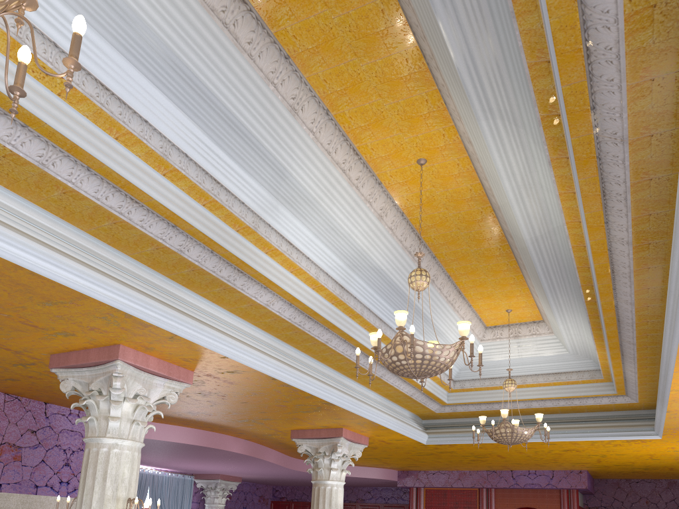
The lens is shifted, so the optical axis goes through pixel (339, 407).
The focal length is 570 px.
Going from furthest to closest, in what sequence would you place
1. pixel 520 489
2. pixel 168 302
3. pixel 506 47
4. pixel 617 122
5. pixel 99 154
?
1. pixel 520 489
2. pixel 168 302
3. pixel 99 154
4. pixel 506 47
5. pixel 617 122

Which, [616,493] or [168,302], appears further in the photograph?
[616,493]

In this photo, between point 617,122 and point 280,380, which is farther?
point 280,380

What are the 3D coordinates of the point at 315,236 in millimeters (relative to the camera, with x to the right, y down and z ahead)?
(-234, -1702, 5655)

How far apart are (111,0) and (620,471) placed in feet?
46.1

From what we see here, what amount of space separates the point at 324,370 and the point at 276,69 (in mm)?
4351

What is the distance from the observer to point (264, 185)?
4.85 metres

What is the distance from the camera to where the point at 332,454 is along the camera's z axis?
9902 mm

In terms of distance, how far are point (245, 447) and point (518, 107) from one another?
8839mm

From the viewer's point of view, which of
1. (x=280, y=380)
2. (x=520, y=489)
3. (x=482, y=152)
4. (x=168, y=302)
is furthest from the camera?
(x=520, y=489)

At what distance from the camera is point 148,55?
3.57 metres

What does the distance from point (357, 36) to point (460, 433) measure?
7696 millimetres

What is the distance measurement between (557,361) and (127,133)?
7.54m

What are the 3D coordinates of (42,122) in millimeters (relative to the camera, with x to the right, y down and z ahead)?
(-1789, -1714, 3415)

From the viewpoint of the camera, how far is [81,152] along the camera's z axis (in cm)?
368

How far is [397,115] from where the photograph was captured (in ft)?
15.4

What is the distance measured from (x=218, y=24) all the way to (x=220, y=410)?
5.68 metres

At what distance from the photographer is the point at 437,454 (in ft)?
41.0

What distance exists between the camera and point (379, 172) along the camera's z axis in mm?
5443

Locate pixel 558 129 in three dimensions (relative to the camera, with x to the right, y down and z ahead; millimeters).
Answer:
(1367, -1732, 3541)

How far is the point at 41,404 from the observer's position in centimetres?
861

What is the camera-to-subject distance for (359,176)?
5.34 m

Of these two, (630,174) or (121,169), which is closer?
(630,174)
